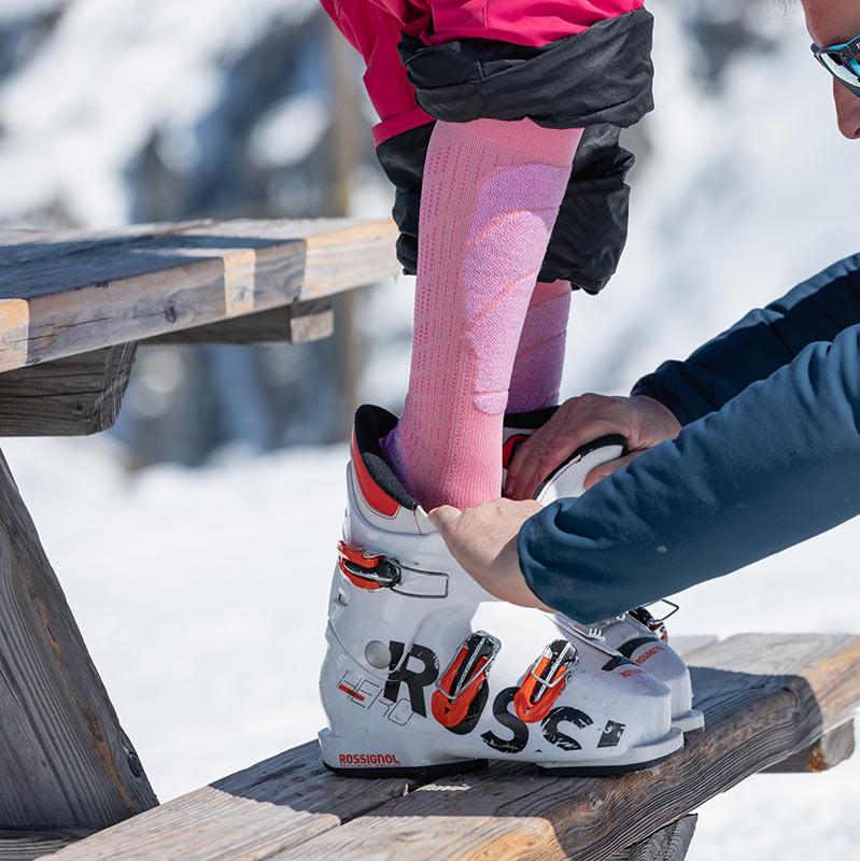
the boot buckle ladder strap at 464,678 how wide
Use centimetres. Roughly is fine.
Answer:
Approx. 3 cm
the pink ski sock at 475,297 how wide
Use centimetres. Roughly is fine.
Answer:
Approx. 8 cm
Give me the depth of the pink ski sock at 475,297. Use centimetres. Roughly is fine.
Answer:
Approx. 152 cm
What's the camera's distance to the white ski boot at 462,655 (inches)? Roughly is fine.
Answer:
Approx. 61 in
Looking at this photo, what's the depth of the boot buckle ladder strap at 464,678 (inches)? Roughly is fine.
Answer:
Approx. 61 in
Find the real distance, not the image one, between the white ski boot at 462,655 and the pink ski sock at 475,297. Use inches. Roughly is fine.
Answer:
Approx. 10 in
